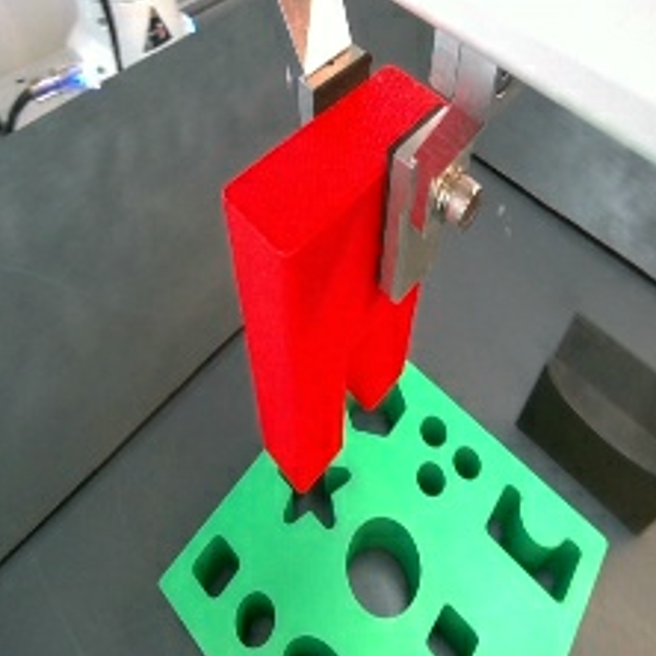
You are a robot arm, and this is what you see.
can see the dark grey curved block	yes
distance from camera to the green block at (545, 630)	30 cm
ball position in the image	not in frame
